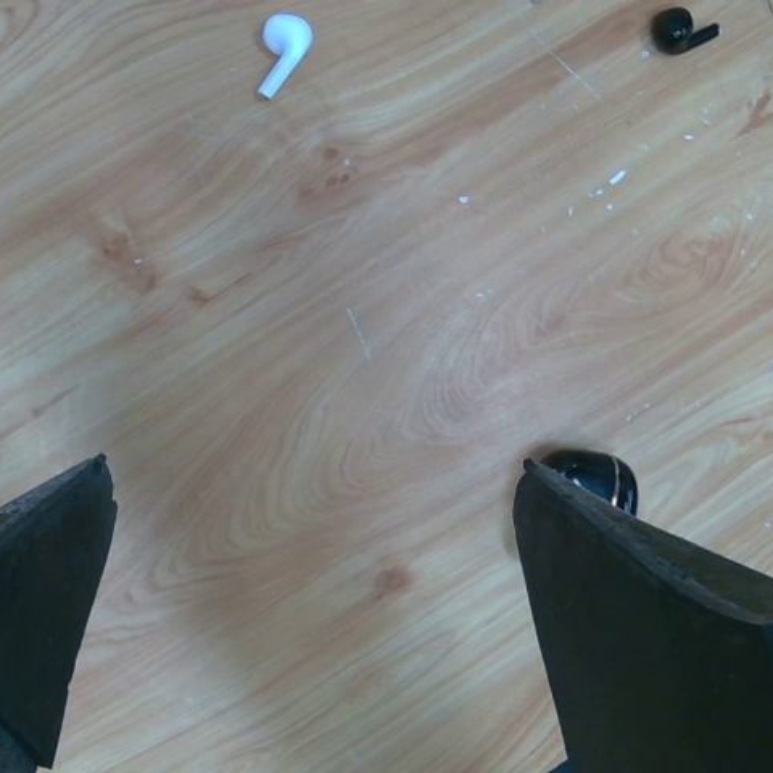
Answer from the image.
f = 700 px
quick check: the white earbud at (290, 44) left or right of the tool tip left
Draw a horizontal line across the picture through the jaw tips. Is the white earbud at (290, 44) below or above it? Above
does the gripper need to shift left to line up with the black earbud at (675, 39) No
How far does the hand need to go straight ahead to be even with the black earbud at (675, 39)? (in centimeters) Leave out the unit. 21.9
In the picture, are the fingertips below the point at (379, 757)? No
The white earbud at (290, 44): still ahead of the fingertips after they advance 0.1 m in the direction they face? Yes
